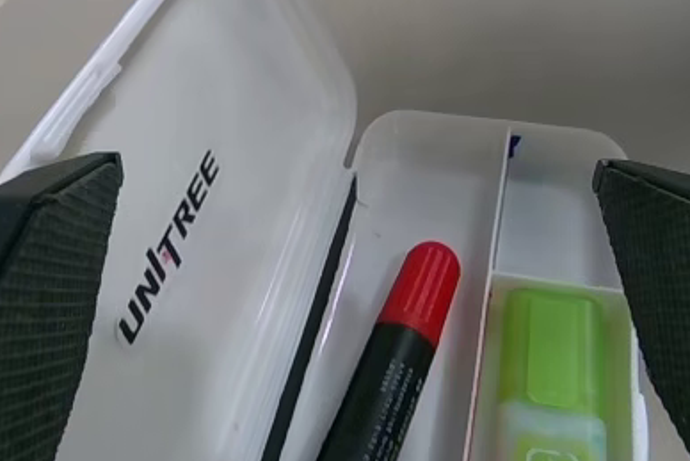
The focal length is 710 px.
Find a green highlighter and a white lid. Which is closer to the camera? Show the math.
Green highlighter: at (553, 433), depth ~ 16.4 cm
White lid: at (217, 88), depth ~ 18.9 cm
Compare the depths: 16.4 < 18.9
Closer: green highlighter
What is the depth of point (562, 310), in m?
0.183
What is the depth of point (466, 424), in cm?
17.9
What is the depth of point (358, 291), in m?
0.211
